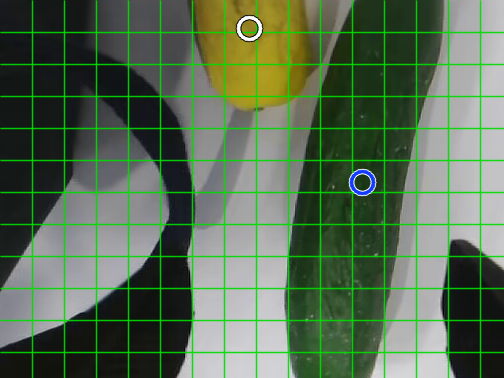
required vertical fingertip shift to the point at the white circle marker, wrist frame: 47mm up
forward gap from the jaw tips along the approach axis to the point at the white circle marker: 88mm
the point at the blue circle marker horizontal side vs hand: right
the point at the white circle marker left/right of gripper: left
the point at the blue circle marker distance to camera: 176mm
